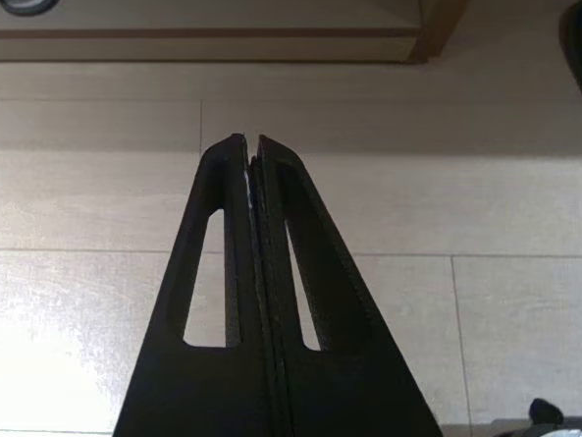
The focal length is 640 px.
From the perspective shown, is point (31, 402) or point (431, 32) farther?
point (431, 32)

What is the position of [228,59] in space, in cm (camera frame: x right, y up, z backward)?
(-8.0, 20.3, -80.4)

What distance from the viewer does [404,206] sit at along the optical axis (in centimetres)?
77.5

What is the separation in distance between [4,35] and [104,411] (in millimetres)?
454

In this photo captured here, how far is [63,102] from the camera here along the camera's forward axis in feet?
2.528

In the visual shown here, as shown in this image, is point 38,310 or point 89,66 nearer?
point 38,310

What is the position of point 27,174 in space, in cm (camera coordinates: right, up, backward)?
(-31.8, 5.3, -73.8)

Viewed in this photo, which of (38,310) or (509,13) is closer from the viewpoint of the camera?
(38,310)

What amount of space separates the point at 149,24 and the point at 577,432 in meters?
0.580

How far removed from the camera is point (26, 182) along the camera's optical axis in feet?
2.413

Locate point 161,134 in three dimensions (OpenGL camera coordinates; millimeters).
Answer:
(-159, 105, -772)

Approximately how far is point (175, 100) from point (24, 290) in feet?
0.961

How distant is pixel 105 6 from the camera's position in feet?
2.417

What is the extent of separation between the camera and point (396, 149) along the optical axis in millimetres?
796

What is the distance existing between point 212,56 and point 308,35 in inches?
4.85

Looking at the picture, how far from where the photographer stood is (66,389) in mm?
669

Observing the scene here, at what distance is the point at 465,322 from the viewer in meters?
0.741

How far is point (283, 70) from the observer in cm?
81.5

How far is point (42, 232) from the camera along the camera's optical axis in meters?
0.719

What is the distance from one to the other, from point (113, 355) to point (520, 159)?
52.6 centimetres

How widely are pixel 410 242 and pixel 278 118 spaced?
0.705ft

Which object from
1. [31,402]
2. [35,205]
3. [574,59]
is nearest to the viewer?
[31,402]

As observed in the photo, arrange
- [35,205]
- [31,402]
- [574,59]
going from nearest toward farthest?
1. [31,402]
2. [35,205]
3. [574,59]
